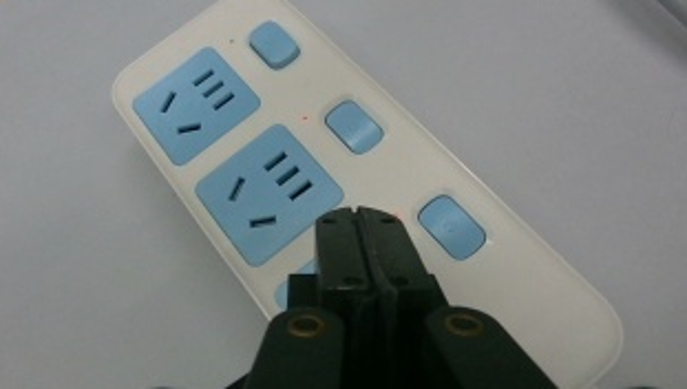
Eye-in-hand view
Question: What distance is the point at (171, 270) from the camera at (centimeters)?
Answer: 16.8 centimeters

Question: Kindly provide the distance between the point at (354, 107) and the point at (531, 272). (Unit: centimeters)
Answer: 7.0 centimeters

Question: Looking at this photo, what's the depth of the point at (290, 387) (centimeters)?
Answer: 5.8 centimeters

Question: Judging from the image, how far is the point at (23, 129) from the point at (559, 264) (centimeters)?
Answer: 21.3 centimeters

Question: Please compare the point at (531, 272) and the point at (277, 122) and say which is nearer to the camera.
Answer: The point at (531, 272)

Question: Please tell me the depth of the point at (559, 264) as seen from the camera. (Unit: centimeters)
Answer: 12.6 centimeters

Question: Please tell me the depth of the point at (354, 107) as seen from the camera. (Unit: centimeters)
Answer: 15.1 centimeters

